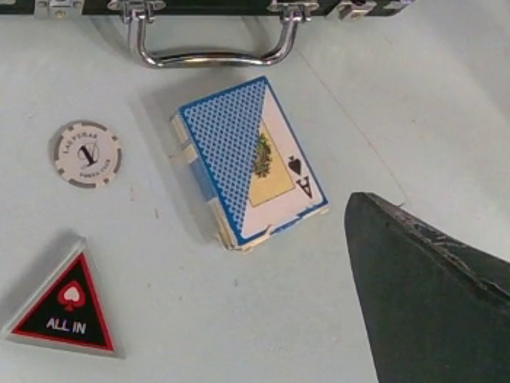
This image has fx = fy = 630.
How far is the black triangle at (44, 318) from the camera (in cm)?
33.2
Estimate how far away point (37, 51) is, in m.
0.384
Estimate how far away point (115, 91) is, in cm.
39.0
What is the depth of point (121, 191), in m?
0.373
